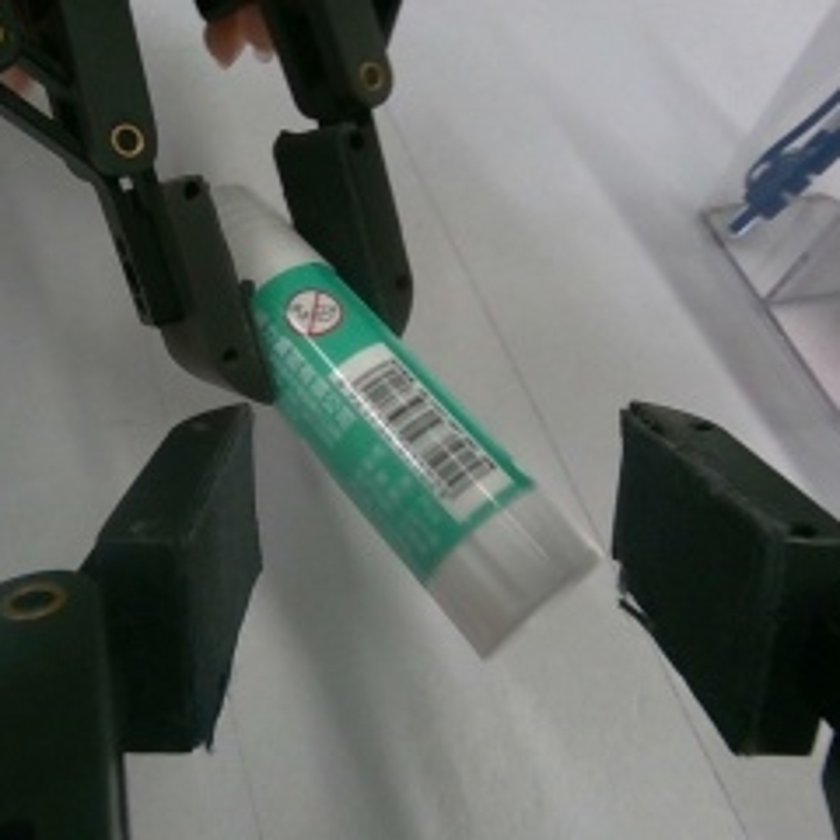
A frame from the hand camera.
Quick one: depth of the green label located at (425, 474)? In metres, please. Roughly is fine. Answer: ~0.12 m.
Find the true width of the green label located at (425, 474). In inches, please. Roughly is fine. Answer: ~1 in.
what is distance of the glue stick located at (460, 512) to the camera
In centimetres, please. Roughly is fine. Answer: ~11 cm.
